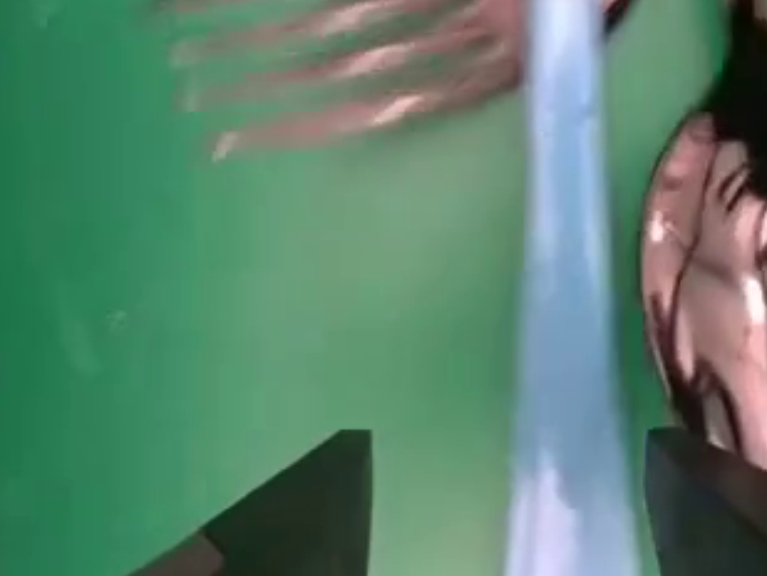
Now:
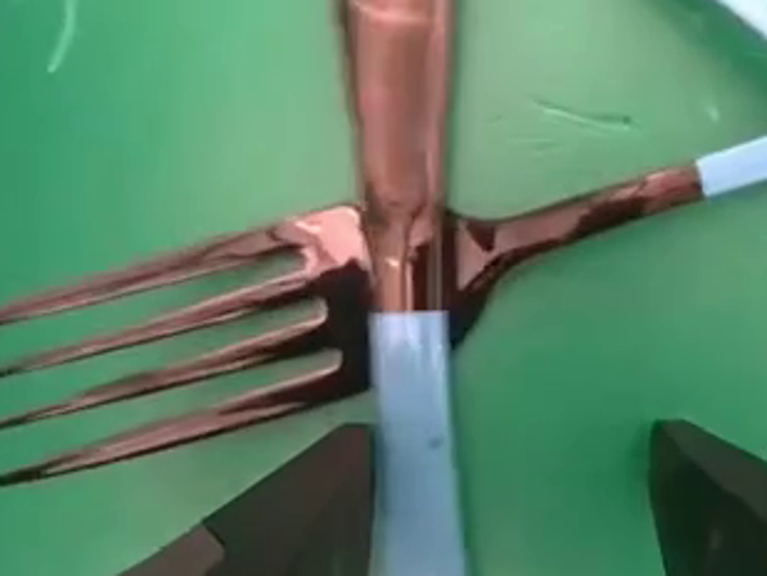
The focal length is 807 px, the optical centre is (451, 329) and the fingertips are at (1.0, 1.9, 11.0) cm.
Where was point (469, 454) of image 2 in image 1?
[622, 131]
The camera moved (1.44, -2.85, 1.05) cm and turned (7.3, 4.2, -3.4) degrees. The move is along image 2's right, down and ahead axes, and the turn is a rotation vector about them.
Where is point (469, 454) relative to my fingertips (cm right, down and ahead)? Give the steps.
Same point in image 1: (622, 131)
Lens distortion: small
With the camera's turn undone = (622, 131) rotated by (-7.3, -4.2, 3.4) degrees = (566, 247)
Disparity in y = 247 - 454 = -207 px
Pixels from centre = 247 - 329 = -82 px
Depth = (focal length * move down - pixels from centre * move ahead) / disparity = (807 * (-2.85) - (-82) * 1.05) / (-207) = (-2299.95 - (-86.1)) / (-207) = -2213.85 / (-207) = 10.7 cm
Right of the camera = (x - centre x) * depth / focal length = (469 - 451) * 10.7 / 807 = 0.2 cm
Down from the camera = (y - centre y) * depth / focal length = (454 - 329) * 10.7 / 807 = 1.7 cm
Offset = (right, down, depth) - fingertips = (0.2, 1.7, 10.7) - (1.0, 1.9, 11.0) = (-0.8, -0.2, -0.3) cm
If I closed now, would that point be between the fingertips? yes
